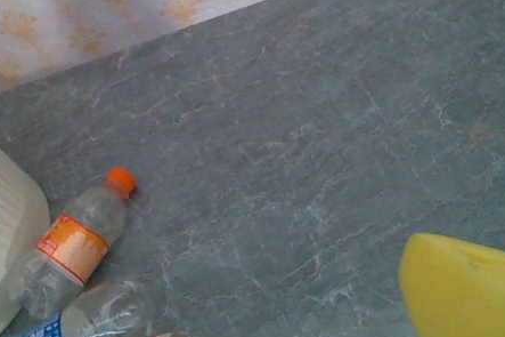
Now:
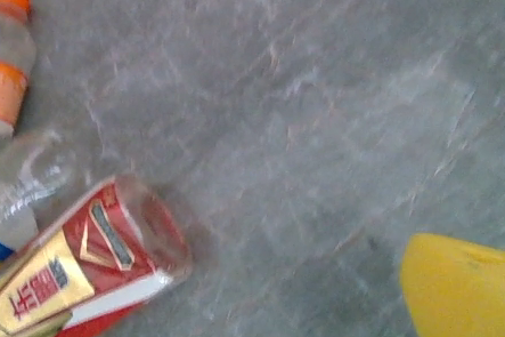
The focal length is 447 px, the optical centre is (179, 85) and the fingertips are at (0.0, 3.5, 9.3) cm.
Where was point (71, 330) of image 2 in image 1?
out of view
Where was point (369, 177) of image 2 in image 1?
out of view
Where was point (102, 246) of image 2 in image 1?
out of view
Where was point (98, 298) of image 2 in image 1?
out of view
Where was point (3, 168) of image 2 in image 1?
[87, 302]
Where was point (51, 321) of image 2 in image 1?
out of view
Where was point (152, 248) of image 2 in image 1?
out of view
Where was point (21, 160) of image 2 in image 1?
[104, 298]
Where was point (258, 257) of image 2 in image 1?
out of view
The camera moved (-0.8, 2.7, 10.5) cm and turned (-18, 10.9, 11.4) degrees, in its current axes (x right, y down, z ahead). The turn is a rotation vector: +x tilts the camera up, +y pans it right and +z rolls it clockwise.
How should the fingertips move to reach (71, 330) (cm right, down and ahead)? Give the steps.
Same point in image 1: out of view, so can't triangulate
Depth by eye ≈ 23.0 cm
Right of the camera = (x - centre x) * depth / focal length = (71 - 179) * 23.0 / 447 = -5.6 cm
Down from the camera = (y - centre y) * depth / focal length = (330 - 85) * 23.0 / 447 = 12.6 cm
From the fingertips = (right, down, depth) - fingertips = (-5.6, 12.6, 23.0) - (0.0, 3.5, 9.3) = (-5.6, 9.1, 13.7) cm
Between the fingers? no
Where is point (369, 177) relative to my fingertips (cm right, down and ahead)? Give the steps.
Same point in image 1: out of view, so can't triangulate
Depth by eye ≈ 25.9 cm
Right of the camera = (x - centre x) * depth / focal length = (369 - 179) * 25.9 / 447 = 11.0 cm
Down from the camera = (y - centre y) * depth / focal length = (177 - 85) * 25.9 / 447 = 5.3 cm
From the fingertips = (right, down, depth) - fingertips = (11.0, 5.3, 25.9) - (0.0, 3.5, 9.3) = (11.0, 1.8, 16.6) cm
Between the fingers? no
